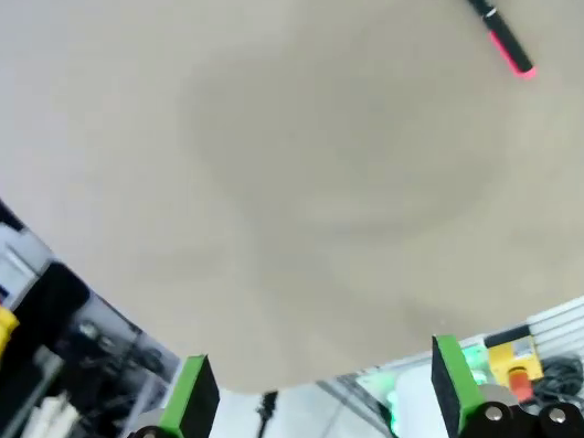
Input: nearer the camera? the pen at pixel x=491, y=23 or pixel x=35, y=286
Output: The pen at pixel x=491, y=23.
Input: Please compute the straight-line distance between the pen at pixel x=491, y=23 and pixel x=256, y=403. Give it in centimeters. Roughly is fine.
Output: Approx. 152 centimetres.
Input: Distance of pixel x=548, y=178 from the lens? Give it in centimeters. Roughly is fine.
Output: Approx. 25 centimetres.
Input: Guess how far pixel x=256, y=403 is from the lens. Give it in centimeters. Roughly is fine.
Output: Approx. 144 centimetres.
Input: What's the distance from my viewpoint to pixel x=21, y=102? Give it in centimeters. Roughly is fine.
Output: Approx. 29 centimetres.
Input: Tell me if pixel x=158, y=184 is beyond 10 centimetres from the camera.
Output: Yes.
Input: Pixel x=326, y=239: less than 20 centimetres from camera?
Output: No.
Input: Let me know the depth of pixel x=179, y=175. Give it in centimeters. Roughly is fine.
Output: Approx. 31 centimetres.
